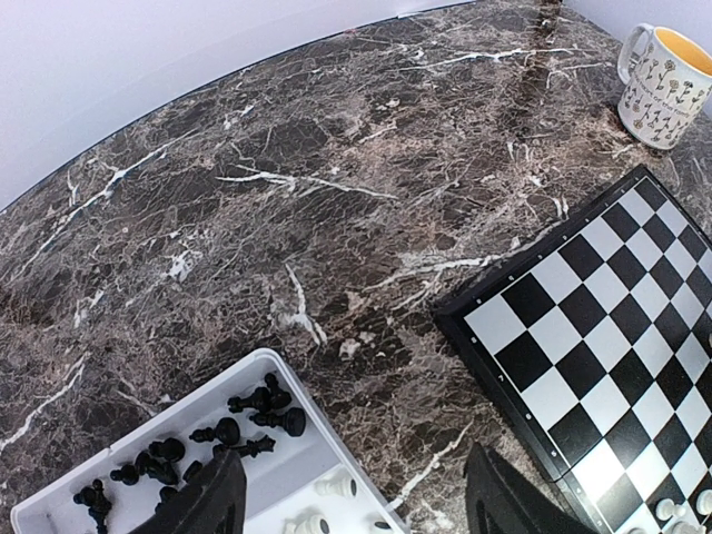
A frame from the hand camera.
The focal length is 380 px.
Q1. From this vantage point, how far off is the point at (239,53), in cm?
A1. 43.8 centimeters.

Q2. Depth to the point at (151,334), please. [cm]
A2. 27.8 centimeters.

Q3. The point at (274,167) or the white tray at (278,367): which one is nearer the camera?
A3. The white tray at (278,367).

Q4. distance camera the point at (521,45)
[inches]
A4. 16.5 inches.

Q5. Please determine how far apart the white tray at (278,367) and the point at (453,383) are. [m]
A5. 0.117 meters.

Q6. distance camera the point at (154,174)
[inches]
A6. 14.1 inches.

